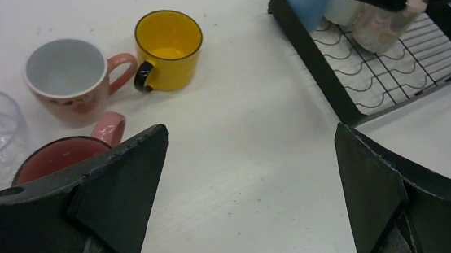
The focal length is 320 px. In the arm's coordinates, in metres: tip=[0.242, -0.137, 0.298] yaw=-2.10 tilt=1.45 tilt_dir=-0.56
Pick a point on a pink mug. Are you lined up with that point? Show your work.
Pink mug: at (67, 70)
Spot straight below the gripper: (190, 245)
Error right in the picture ≈ -0.167 m
Error up in the picture ≈ 0.158 m
Picture right, in the arm's axes = (cos(yaw), sin(yaw)) = (cos(-2.10), sin(-2.10)) = (-0.505, -0.863)
Picture up, in the arm's axes = (-sin(yaw), cos(yaw)) = (0.863, -0.505)
Move = error right * picture right + error up * picture up = -0.167 * (-0.505, -0.863) + 0.158 * (0.863, -0.505) = (0.221, 0.064) m
Goal = tip + move = (0.242, -0.137) + (0.221, 0.064) = (0.463, -0.073) m
Distance to move = sqrt(0.221^2 + 0.064^2) = 0.230 m
Lined up (within 0.02 m)? 0.230 >= 0.02, so no
